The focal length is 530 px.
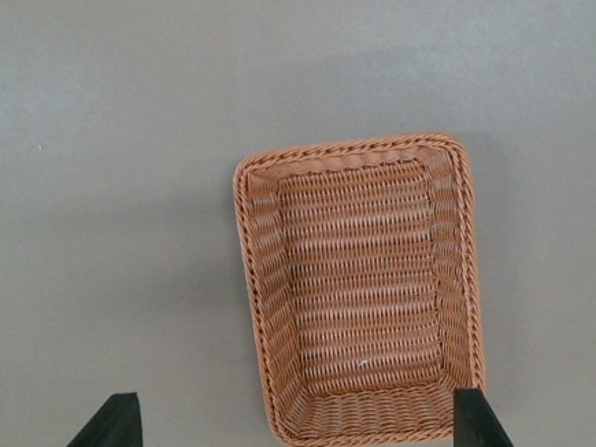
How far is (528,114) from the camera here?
556 millimetres

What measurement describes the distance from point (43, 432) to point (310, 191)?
0.478 meters

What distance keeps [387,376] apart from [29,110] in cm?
52.5

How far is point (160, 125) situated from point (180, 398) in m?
0.339

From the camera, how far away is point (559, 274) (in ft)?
1.927

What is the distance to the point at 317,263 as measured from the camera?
61.9cm

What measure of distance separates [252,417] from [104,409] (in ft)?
1.862

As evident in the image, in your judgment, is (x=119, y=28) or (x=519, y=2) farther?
(x=119, y=28)

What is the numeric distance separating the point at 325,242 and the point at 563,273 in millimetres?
275

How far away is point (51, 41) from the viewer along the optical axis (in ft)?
2.007

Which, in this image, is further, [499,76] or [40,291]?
[40,291]

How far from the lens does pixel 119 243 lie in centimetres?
65.1

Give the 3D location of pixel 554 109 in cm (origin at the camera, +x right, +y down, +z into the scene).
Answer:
(27.7, -12.4, 55.1)

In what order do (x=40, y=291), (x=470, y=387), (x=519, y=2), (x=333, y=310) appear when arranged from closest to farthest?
1. (x=519, y=2)
2. (x=470, y=387)
3. (x=333, y=310)
4. (x=40, y=291)

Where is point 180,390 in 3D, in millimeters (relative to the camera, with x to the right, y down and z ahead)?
(-146, 208, 680)

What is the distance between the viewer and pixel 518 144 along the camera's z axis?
1.852 ft

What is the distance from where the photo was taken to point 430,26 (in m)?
0.552

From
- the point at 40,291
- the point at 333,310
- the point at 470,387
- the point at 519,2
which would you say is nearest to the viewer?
the point at 519,2

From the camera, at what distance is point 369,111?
57.9 cm

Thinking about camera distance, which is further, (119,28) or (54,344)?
(54,344)

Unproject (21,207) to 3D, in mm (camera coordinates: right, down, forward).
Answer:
(-333, -20, 659)

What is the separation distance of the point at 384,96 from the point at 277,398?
358mm

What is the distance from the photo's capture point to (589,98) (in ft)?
1.783
